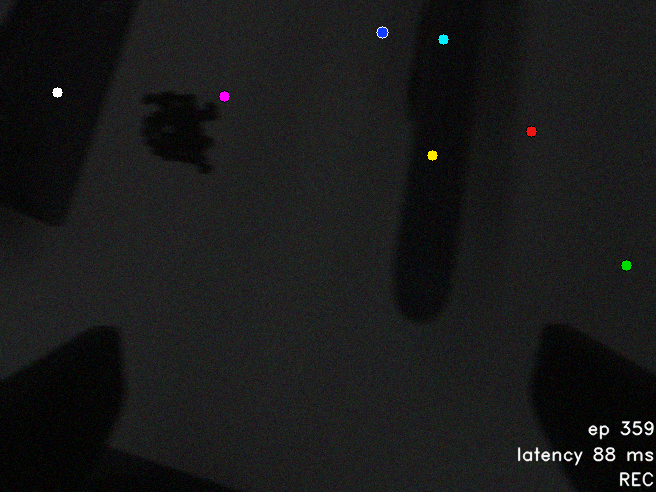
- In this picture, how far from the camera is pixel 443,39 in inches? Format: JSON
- {"result_in": 11.5}
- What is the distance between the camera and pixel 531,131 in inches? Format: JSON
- {"result_in": 14.8}
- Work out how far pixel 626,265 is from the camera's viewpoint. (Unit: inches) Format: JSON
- {"result_in": 14.1}
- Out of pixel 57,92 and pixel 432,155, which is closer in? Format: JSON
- {"result": "pixel 432,155"}
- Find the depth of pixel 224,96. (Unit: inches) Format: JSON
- {"result_in": 16.0}
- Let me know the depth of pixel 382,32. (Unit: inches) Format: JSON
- {"result_in": 15.9}
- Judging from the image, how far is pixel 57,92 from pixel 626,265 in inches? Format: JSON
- {"result_in": 14.8}
